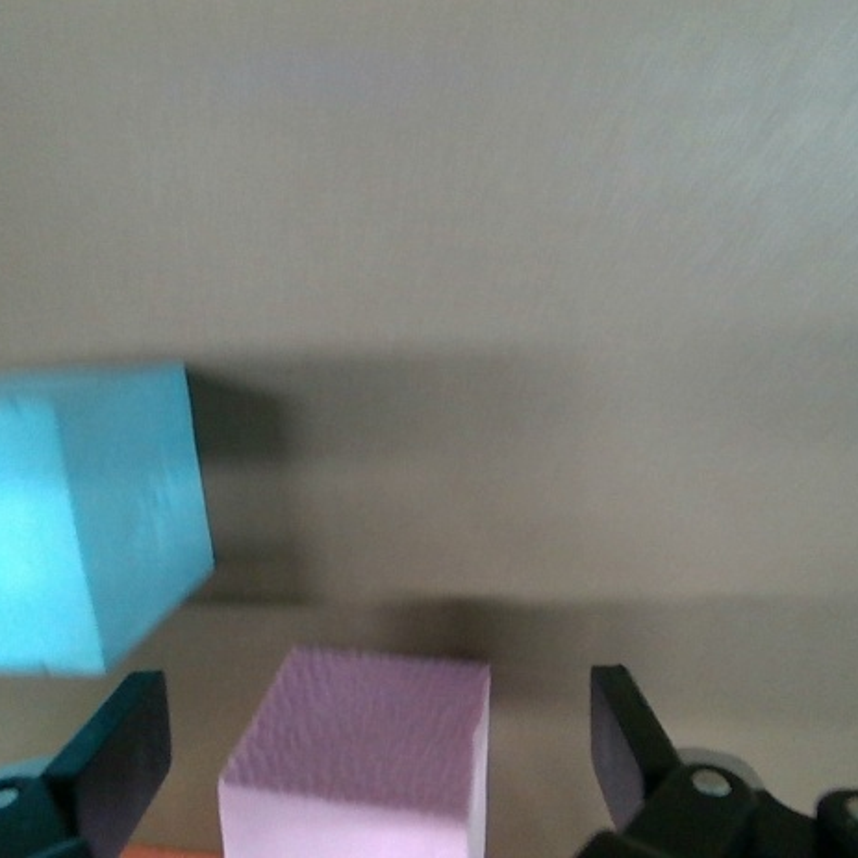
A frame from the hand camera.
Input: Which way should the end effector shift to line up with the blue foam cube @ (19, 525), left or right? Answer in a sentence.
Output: Aligning the TCP with the blue foam cube @ (19, 525) requires a shift to the left.
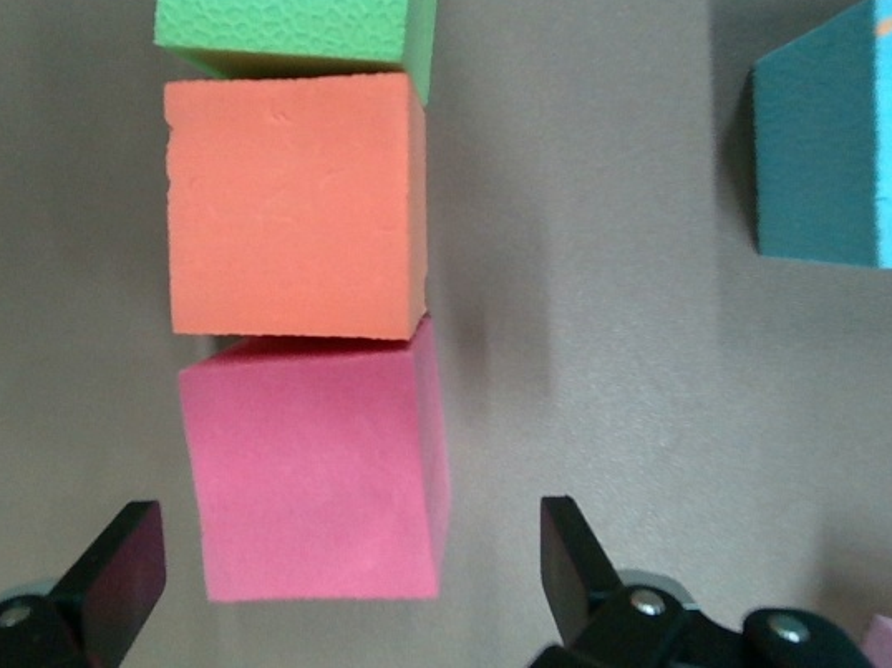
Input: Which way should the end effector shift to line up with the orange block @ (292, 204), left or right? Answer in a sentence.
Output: Aligning the TCP with the orange block @ (292, 204) requires a shift to the left.
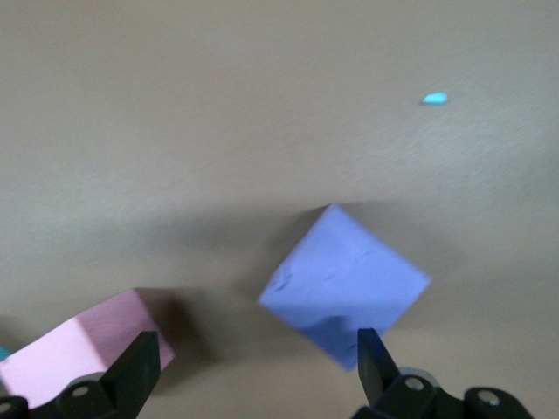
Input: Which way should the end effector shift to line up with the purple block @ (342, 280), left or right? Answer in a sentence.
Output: Aligning the TCP with the purple block @ (342, 280) requires a shift to the right.
